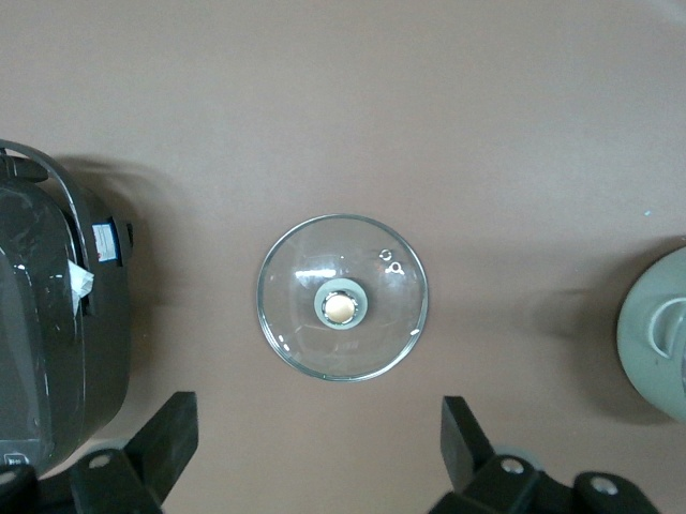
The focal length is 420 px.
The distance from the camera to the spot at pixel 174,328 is 24 inches.
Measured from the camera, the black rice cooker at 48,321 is 17 inches away.
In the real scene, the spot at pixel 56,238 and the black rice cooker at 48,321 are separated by 3 inches, point to point.
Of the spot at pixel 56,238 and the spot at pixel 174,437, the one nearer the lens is the spot at pixel 174,437.
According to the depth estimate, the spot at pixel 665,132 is 22 inches from the camera.
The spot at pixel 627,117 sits 22 inches from the camera.
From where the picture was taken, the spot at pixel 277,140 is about 22 inches away.
